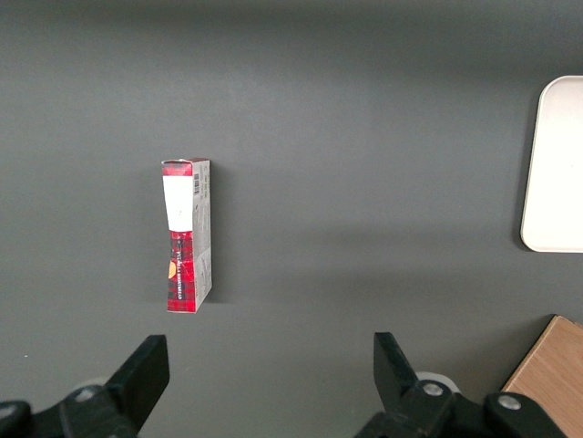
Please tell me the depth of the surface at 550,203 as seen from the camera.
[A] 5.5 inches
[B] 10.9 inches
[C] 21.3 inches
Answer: C
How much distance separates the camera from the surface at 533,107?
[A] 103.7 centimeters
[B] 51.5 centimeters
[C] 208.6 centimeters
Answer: B
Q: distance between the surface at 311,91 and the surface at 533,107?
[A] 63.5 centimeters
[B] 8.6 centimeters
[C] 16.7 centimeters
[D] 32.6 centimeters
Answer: D
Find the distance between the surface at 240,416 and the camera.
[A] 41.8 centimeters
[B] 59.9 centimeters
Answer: B
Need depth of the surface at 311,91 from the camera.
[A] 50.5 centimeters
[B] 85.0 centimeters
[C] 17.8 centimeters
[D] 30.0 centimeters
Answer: A
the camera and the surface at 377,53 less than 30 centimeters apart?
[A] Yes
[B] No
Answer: B
